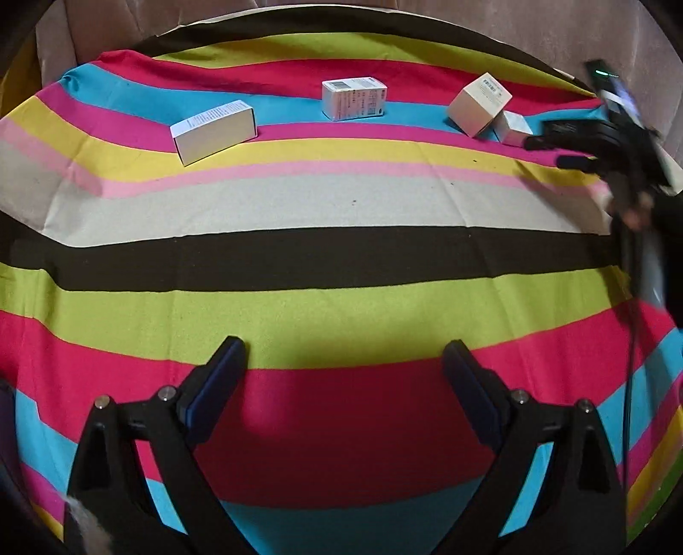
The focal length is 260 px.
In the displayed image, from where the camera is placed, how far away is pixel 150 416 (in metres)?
0.057

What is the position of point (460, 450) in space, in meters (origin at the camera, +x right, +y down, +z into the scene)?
(0.053, 0.084, 0.091)

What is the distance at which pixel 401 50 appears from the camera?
0.834 feet

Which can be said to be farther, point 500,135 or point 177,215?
point 500,135

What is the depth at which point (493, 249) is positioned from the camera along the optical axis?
165 millimetres

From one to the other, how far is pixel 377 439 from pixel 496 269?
12.6 cm

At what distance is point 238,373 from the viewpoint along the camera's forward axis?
10.2cm

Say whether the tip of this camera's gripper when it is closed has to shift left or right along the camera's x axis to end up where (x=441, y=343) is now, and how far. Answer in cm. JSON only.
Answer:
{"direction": "right", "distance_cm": 4.9}

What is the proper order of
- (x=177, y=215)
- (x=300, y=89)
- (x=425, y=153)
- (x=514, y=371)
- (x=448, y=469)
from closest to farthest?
(x=448, y=469) < (x=514, y=371) < (x=177, y=215) < (x=425, y=153) < (x=300, y=89)

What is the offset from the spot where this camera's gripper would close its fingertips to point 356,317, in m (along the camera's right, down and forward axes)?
(0.006, -0.010, 0.000)

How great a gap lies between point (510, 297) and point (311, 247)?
0.128m

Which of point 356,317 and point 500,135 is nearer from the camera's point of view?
point 356,317

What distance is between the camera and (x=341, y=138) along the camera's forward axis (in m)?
0.240

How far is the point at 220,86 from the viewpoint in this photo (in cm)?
24.8

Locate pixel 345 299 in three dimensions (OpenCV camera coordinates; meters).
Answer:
(0.000, 0.016, 0.136)

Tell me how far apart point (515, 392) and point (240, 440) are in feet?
0.367

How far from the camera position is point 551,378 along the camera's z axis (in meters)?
0.110

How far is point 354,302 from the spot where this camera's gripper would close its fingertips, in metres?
0.018

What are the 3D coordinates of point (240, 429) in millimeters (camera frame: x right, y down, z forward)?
(-46, 71, 94)

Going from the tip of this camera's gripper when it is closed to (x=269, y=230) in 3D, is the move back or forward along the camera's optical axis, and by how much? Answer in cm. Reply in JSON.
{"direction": "forward", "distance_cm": 3.1}

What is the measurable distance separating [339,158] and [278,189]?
0.066 m

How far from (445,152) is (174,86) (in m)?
0.345

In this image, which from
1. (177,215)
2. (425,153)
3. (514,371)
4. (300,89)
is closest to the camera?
(514,371)

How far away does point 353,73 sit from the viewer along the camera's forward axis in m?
0.278

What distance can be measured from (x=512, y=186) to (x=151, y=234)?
32.6 centimetres

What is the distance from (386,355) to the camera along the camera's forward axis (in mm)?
119
